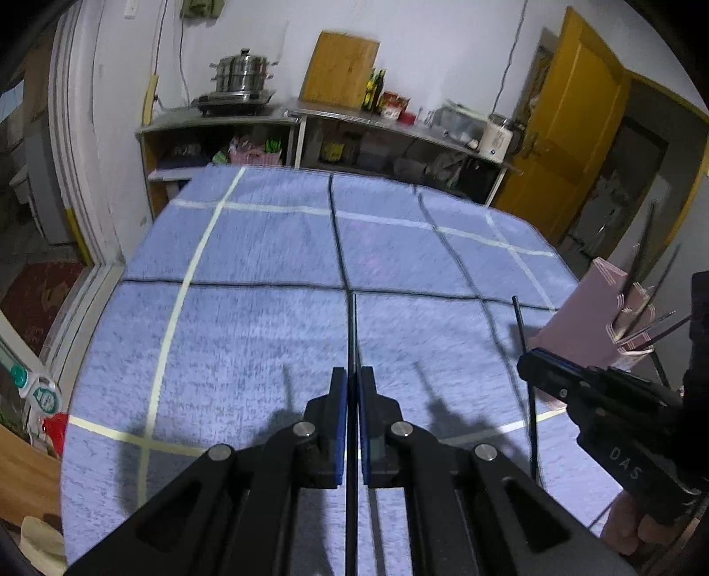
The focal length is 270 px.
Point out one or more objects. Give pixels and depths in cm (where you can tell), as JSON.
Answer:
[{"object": "thin black chopstick", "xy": [352, 332]}, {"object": "yellow door", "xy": [572, 119]}, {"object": "blue checked tablecloth", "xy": [248, 336], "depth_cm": 21.3}]

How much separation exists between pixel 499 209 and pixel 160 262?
1.66 meters

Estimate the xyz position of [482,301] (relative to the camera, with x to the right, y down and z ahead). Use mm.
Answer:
(161, -3, 305)

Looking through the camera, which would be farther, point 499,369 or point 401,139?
point 401,139

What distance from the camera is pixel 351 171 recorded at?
4.459ft

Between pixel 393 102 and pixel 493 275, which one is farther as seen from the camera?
pixel 393 102

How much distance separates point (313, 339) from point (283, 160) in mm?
1070

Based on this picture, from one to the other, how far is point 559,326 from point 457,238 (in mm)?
220

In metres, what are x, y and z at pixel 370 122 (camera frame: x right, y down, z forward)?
(0.084, -0.754, 0.944)

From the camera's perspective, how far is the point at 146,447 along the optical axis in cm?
13.1

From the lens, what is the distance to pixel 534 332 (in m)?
0.29

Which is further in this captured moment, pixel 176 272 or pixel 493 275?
pixel 493 275

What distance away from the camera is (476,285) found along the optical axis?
12.75 inches

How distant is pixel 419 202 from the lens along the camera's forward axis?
0.45m

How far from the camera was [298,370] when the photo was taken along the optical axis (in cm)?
20.5

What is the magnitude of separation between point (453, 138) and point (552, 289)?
116.7 centimetres

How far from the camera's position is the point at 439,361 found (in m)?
0.24

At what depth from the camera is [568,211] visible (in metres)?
1.42
